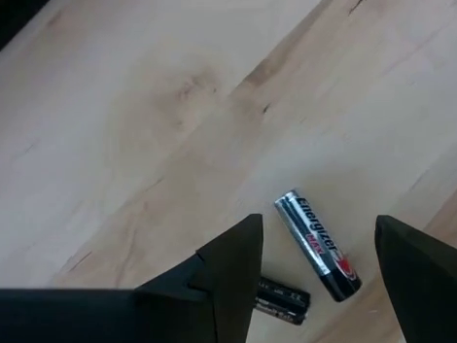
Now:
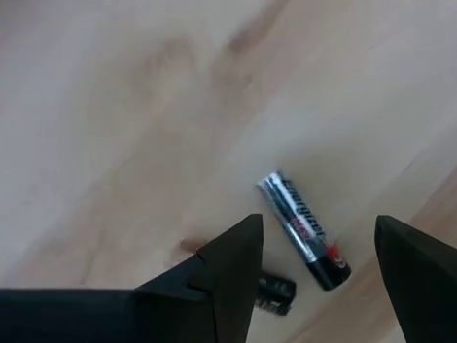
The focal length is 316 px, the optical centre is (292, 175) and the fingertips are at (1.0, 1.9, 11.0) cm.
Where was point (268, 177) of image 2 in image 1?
[284, 196]
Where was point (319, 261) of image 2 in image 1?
[331, 274]
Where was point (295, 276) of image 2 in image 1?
[309, 287]
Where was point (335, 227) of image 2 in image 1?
[346, 242]
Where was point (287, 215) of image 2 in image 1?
[302, 231]
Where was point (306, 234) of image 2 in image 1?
[319, 249]
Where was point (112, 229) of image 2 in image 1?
[141, 242]
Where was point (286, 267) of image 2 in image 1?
[301, 279]
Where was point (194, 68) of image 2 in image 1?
[218, 100]
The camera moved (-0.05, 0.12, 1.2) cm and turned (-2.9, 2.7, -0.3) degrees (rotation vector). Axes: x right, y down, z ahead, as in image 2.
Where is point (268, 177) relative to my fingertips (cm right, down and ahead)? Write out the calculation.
In image 1: (284, 196)
Lens distortion: small
Without the rotation = (284, 196) rotated by (2.9, -2.7, 0.3) degrees = (269, 180)
Disparity in y = 180 − 177 = 3 px, too small to triangulate
Estimated depth ≈ 12.1 cm
Right of the camera = (x − centre x) × depth / focal length = (268 − 292) × 12.1 / 316 = -0.9 cm
Down from the camera = (y − centre y) × depth / focal length = (177 − 175) × 12.1 / 316 = 0.1 cm
Offset = (right, down, depth) − fingertips = (-0.9, 0.1, 12.1) − (1.0, 1.9, 11.0) = (-1.9, -1.8, 1.1) cm
Between the fingers? no
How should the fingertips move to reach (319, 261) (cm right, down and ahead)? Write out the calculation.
In image 1: (331, 274)
Lens distortion: small
Without the rotation = (331, 274) rotated by (2.9, -2.7, 0.3) degrees = (315, 256)
Disparity in y = 256 − 261 = -5 px, too small to triangulate
Estimated depth ≈ 11.9 cm
Right of the camera = (x − centre x) × depth / focal length = (319 − 292) × 11.9 / 316 = 1.0 cm
Down from the camera = (y − centre y) × depth / focal length = (261 − 175) × 11.9 / 316 = 3.2 cm
Offset = (right, down, depth) − fingertips = (1.0, 3.2, 11.9) − (1.0, 1.9, 11.0) = (0.0, 1.3, 0.9) cm
Between the fingers? maybe
